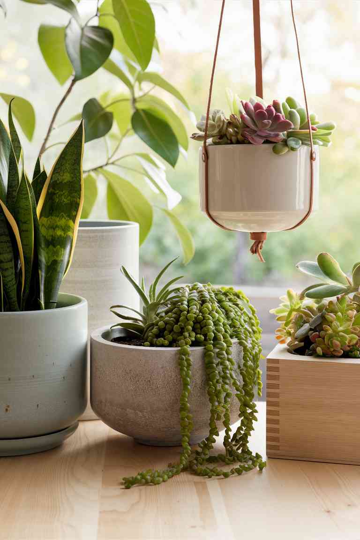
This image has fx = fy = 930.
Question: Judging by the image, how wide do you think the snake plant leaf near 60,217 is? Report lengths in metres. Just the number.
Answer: 0.057

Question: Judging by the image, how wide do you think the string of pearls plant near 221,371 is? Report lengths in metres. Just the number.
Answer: 0.186

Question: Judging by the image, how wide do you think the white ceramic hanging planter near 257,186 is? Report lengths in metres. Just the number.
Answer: 0.142

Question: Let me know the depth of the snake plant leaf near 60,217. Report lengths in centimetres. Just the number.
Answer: 123.7

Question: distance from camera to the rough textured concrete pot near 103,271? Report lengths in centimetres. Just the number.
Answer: 134.3

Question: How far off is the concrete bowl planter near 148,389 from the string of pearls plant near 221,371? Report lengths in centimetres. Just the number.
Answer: 9.6

